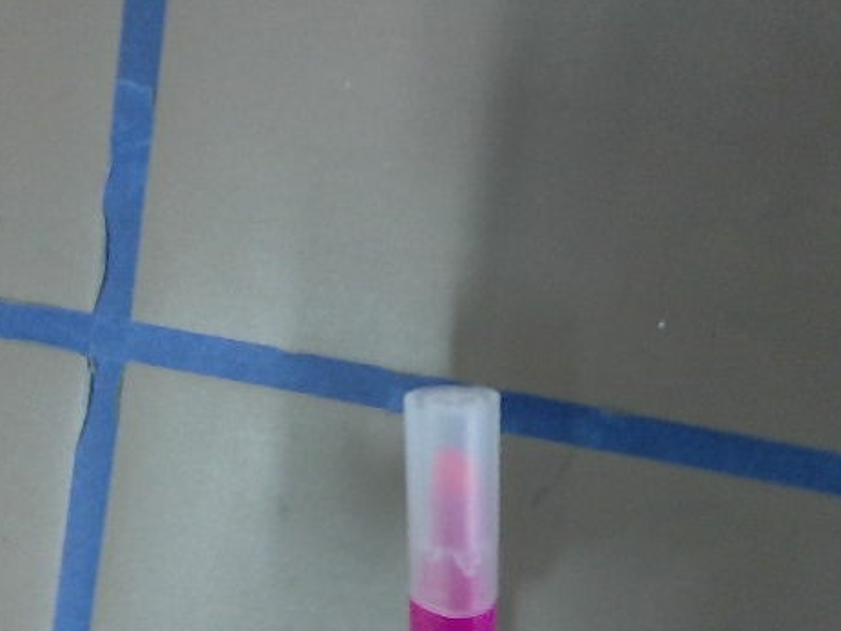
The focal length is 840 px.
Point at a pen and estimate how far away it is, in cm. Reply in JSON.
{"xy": [450, 419], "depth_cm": 14.1}
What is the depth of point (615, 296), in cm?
19.4
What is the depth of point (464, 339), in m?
0.198
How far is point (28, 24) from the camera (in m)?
0.192
